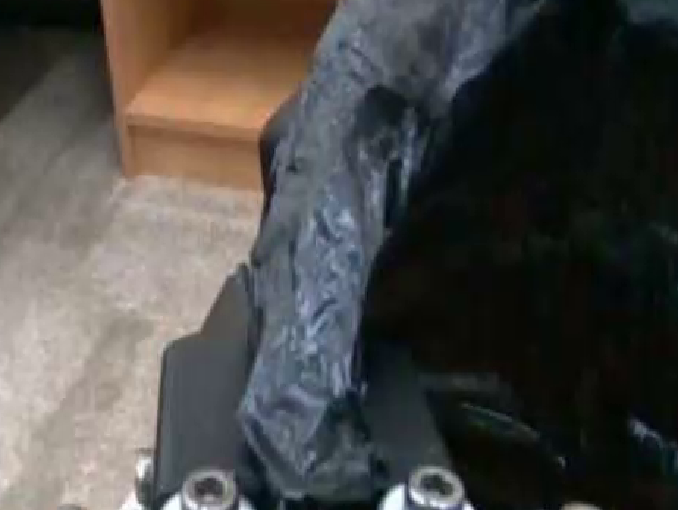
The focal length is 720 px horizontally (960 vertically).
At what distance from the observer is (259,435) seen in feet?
0.330

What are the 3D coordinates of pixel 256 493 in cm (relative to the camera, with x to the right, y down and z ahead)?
(-1.2, 2.5, 10.1)

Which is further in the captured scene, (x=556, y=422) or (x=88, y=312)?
(x=88, y=312)

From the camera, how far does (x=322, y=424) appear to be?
0.332 ft

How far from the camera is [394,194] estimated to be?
118 millimetres

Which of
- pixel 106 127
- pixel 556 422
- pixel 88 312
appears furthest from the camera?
pixel 106 127

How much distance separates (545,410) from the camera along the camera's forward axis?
0.217 m

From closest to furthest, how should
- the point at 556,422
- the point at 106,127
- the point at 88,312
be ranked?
the point at 556,422
the point at 88,312
the point at 106,127

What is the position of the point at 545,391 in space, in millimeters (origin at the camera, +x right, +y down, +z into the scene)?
(57, 30, 216)

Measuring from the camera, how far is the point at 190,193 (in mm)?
856

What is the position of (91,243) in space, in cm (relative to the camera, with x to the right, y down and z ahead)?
(-28.2, -1.1, 78.8)

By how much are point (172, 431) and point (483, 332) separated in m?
0.116

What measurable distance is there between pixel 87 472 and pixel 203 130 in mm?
366

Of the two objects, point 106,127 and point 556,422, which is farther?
point 106,127

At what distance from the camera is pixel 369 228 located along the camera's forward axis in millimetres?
114

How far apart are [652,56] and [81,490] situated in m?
0.508

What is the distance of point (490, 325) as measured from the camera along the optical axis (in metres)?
0.206

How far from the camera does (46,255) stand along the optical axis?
76.9 centimetres

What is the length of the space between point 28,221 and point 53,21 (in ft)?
1.551

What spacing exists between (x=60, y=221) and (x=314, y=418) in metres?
0.784

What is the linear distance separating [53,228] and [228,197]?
208 millimetres

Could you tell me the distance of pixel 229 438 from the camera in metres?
0.108

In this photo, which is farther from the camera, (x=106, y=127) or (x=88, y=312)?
(x=106, y=127)
